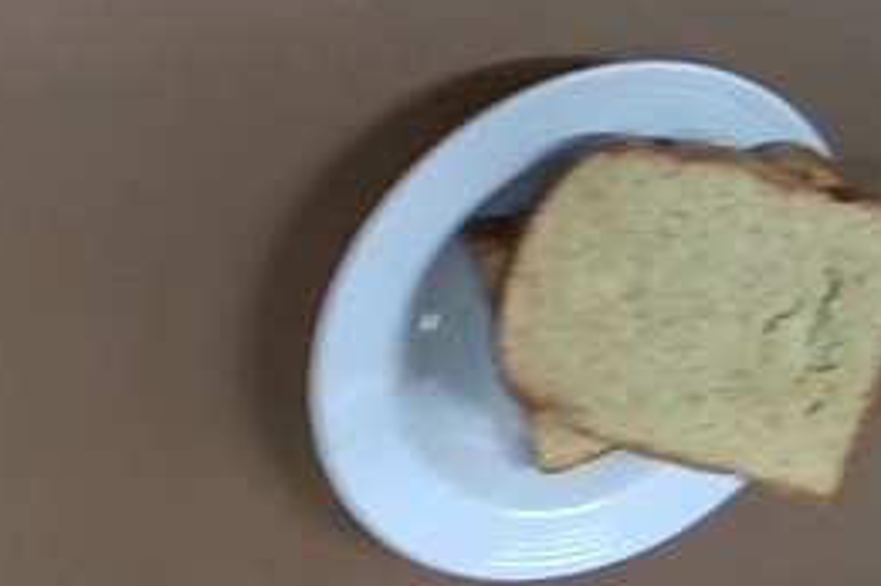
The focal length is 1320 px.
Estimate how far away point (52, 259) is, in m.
0.455
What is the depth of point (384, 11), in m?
0.444
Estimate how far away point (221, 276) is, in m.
0.476
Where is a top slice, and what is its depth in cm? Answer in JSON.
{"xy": [703, 309], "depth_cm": 45.4}
